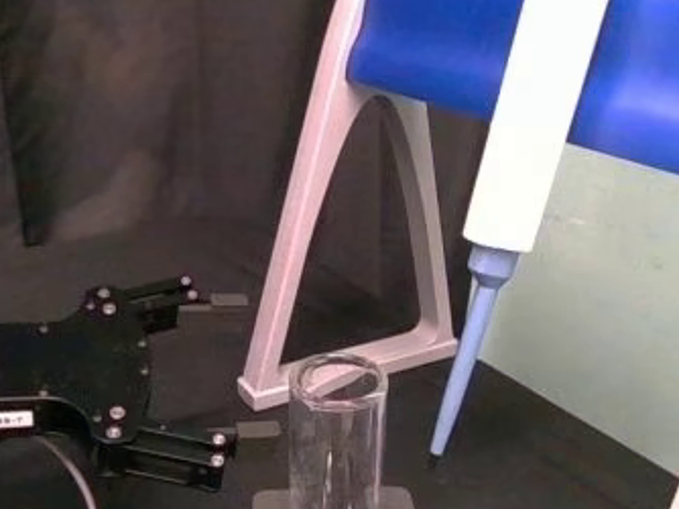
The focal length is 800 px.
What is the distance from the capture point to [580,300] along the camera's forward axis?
2.891 ft

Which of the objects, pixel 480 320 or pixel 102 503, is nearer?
pixel 480 320

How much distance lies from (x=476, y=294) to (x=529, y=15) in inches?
4.53

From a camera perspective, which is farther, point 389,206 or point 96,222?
point 389,206

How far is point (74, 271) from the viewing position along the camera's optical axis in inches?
27.50

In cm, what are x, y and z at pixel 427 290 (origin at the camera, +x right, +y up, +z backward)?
(6.1, -2.5, -56.8)

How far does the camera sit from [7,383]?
12.23 inches

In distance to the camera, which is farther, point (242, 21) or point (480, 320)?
point (242, 21)

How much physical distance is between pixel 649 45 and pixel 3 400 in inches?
11.09

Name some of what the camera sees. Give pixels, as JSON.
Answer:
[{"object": "tube", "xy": [334, 481]}]

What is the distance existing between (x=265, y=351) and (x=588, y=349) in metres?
0.495

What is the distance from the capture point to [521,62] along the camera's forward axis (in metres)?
0.315

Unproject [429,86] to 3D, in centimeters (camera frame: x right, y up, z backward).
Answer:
(4.4, 8.3, -40.1)

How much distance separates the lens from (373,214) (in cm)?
92.2

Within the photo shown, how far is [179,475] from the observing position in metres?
0.323

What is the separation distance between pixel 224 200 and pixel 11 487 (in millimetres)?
469

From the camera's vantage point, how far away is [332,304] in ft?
2.167

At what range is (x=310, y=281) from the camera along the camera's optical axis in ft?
2.285
